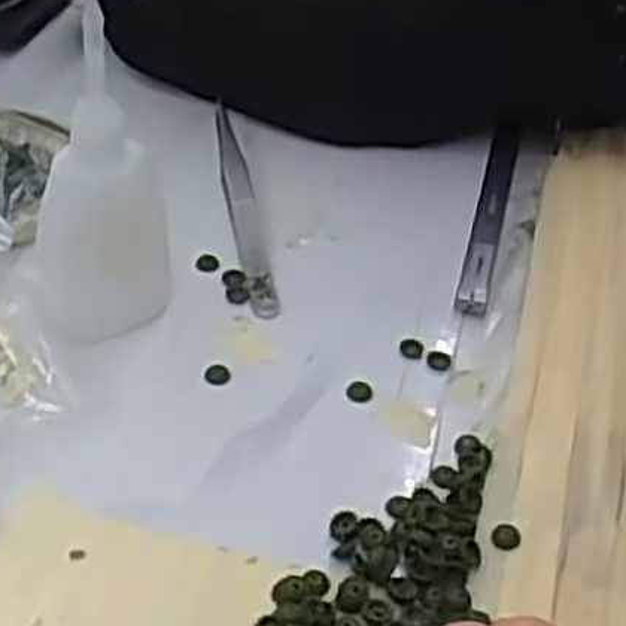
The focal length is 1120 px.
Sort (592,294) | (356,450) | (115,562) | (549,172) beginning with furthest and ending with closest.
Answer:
(549,172) > (592,294) > (356,450) > (115,562)

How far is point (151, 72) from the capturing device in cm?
49.5

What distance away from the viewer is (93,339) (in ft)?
1.202

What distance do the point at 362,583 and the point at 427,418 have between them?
2.95 inches

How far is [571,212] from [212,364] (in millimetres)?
167

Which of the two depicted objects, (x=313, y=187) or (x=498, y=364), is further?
(x=313, y=187)

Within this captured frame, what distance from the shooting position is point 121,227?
355mm

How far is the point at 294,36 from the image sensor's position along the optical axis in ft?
1.575

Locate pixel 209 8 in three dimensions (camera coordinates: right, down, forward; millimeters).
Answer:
(-44, -129, 479)

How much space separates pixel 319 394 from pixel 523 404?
0.217 feet

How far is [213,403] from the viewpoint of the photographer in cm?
36.2

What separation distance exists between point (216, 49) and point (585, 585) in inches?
10.94

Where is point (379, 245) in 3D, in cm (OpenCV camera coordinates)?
(2.5, -2.5, 42.3)

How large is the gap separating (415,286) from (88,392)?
12.5 cm

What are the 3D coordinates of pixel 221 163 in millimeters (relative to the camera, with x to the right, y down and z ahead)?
(-37, -60, 455)

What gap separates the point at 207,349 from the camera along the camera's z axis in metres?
0.378

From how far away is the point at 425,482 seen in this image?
341mm

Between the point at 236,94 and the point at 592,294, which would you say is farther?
the point at 236,94

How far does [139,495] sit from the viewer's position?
330 mm

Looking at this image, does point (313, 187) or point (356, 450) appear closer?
point (356, 450)

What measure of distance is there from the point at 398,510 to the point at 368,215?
5.70 inches

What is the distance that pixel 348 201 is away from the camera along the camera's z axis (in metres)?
0.447

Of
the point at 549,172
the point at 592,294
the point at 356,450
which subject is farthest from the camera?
the point at 549,172
